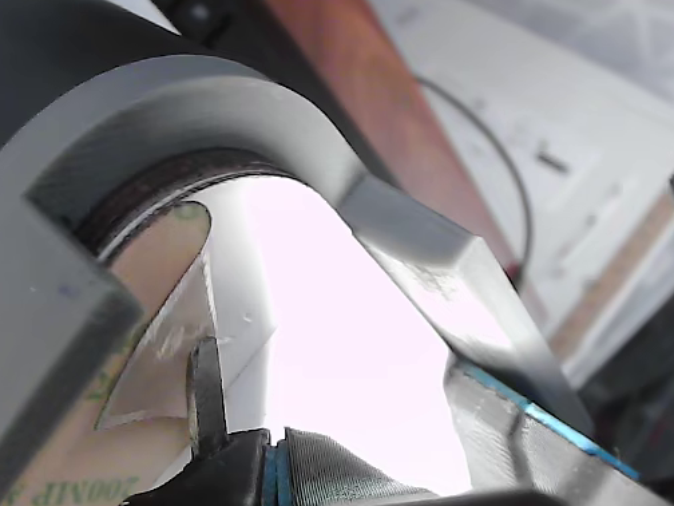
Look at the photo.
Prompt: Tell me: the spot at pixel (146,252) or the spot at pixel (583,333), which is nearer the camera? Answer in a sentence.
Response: It's the spot at pixel (146,252).

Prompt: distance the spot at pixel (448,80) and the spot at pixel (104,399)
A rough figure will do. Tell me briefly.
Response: About 1.8 m, straight-line.

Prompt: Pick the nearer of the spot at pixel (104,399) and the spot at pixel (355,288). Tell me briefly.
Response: Should be the spot at pixel (104,399).

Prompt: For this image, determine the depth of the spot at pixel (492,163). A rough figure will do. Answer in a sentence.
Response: The spot at pixel (492,163) sits about 1.7 m away.

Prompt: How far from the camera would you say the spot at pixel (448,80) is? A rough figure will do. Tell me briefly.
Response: Estimated at 1.8 m.

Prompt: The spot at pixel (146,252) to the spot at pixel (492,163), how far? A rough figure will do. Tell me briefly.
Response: Around 1.6 m, point to point.

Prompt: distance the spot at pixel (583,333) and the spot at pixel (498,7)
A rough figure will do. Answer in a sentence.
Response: I get 0.8 m.

